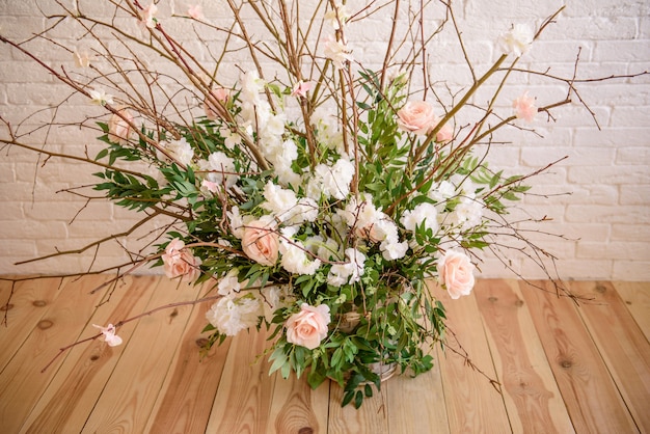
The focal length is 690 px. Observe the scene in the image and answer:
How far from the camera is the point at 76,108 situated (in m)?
1.97

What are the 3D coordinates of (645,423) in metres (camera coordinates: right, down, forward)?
(0.69, 0.44, 1.47)

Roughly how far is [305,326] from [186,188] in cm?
34

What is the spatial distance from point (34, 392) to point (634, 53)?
5.70ft

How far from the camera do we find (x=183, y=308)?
6.44 ft

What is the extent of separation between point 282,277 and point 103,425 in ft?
1.75

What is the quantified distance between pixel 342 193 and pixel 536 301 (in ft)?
3.11

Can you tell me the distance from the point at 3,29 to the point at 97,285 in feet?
2.55

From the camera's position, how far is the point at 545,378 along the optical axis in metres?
1.63

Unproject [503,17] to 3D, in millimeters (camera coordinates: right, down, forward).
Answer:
(471, -529, 1820)

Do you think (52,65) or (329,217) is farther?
(52,65)

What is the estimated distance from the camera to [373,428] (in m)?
1.48

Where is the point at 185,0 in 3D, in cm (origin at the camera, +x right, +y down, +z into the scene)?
(-37, -57, 182)

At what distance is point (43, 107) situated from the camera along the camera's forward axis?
1.97 m

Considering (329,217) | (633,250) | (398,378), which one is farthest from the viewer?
(633,250)

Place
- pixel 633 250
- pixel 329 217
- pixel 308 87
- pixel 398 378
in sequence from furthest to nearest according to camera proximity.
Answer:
1. pixel 633 250
2. pixel 398 378
3. pixel 329 217
4. pixel 308 87

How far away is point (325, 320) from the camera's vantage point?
4.24ft

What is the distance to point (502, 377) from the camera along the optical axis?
1636 millimetres

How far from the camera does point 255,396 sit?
5.21ft

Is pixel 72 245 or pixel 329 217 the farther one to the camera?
pixel 72 245

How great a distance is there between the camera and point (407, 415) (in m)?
1.52

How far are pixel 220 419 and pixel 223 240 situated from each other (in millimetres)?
435
